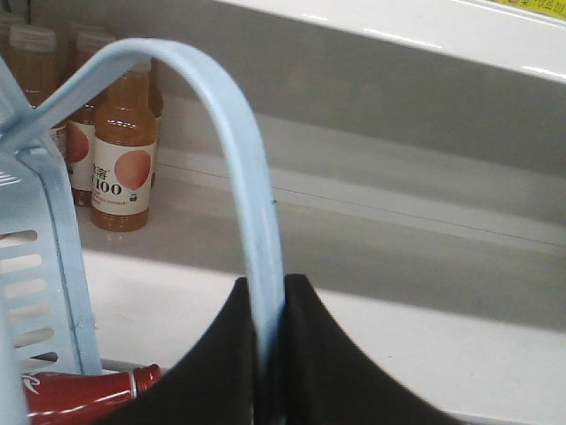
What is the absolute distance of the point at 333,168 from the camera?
25.35 inches

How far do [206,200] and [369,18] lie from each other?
41.6 centimetres

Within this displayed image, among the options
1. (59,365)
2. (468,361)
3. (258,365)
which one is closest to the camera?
(258,365)

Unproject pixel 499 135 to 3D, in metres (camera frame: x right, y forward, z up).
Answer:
(0.308, 0.627, 0.110)

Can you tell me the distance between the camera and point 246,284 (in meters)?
0.11

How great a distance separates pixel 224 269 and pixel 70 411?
238 mm

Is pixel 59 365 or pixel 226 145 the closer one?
pixel 226 145

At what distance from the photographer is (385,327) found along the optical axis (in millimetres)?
463

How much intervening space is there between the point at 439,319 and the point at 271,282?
1.482 ft

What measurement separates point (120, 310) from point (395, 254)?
14.37 inches

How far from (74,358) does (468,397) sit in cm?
33.0

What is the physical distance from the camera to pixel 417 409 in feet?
0.20

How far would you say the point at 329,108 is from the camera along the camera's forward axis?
1.976ft

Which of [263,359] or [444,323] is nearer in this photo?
[263,359]

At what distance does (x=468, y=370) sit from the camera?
17.22 inches

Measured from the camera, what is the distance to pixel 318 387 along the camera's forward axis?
0.07m

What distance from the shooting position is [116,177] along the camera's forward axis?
45.9 centimetres

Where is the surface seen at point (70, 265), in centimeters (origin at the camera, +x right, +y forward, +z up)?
(-11.9, 24.6, -3.0)

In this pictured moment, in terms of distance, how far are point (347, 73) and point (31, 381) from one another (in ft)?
1.60

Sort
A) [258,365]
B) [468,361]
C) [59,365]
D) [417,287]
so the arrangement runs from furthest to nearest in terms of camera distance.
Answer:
[417,287] → [468,361] → [59,365] → [258,365]

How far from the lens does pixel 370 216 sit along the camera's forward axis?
68.0 centimetres

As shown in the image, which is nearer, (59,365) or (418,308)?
(59,365)

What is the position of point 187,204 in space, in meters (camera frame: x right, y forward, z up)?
(-0.128, 0.584, 0.011)
